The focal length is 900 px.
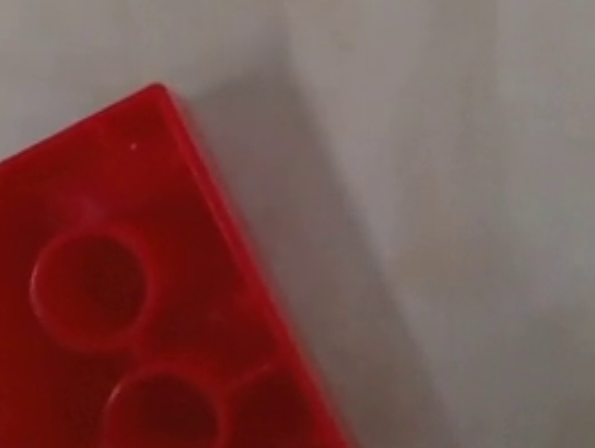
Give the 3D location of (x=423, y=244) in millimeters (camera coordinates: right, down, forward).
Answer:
(16, 2, 113)

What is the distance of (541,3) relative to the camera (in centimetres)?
11.1

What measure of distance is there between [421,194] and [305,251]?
0.053 ft

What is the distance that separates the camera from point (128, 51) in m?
0.112

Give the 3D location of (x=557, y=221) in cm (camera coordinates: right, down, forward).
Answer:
(3.3, 0.0, 11.3)

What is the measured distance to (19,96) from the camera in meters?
0.113

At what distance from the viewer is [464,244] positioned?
0.372 feet

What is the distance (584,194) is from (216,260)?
50 millimetres

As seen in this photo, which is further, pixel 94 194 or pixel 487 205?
pixel 487 205

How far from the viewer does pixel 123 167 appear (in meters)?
0.090

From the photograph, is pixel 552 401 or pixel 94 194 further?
pixel 552 401

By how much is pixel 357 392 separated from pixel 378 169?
28 mm

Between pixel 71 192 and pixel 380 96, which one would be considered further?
pixel 380 96

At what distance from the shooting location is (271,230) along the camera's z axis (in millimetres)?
113

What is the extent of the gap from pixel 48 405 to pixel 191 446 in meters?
0.015

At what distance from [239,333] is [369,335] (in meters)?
0.027

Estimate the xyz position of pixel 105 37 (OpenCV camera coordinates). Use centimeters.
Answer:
(-2.4, -2.4, 11.2)

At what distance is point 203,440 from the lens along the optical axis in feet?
0.304

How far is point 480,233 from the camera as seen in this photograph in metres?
0.113

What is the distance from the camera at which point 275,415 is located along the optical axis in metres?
0.092
